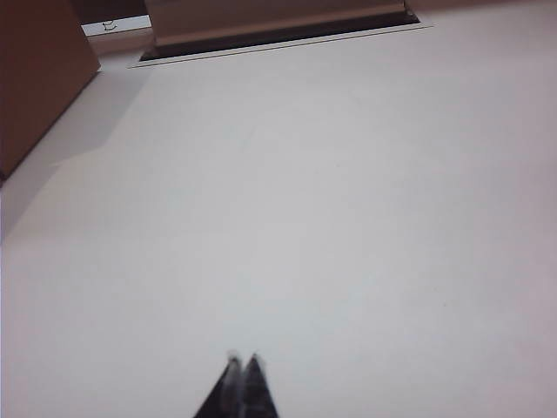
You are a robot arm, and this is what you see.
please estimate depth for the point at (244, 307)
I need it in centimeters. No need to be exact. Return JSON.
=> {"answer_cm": 23}
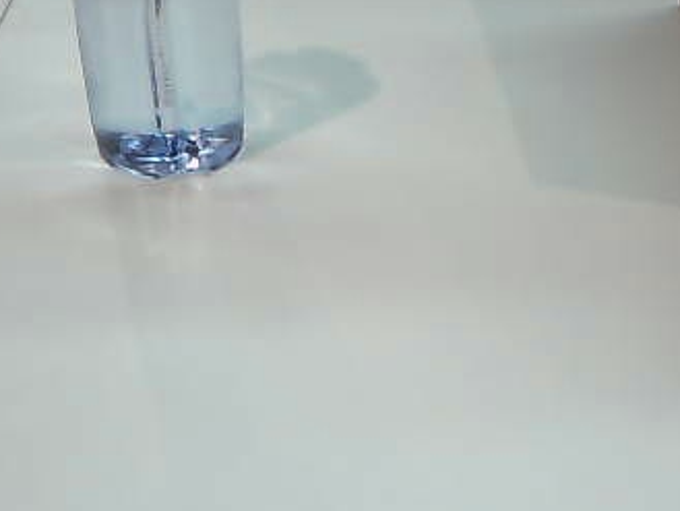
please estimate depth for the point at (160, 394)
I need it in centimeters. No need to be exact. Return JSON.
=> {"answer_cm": 29}
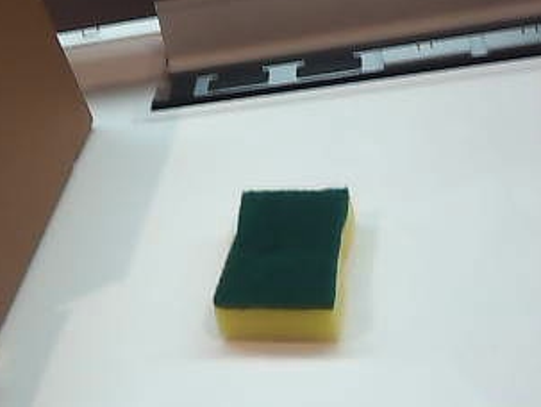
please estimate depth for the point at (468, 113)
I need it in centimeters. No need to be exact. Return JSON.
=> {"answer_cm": 61}
